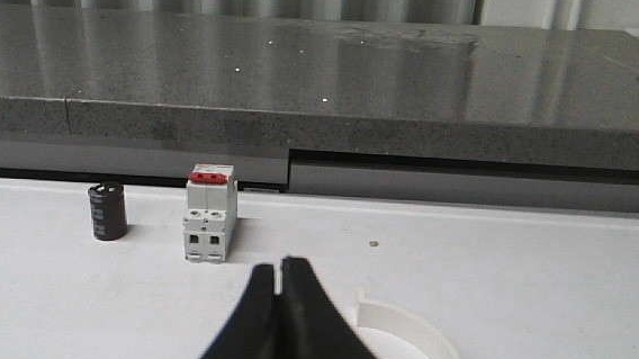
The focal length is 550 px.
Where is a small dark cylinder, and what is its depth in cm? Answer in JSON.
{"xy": [106, 196], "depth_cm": 48.7}
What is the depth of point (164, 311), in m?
0.415
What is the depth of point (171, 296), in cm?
43.2
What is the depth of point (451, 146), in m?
0.547
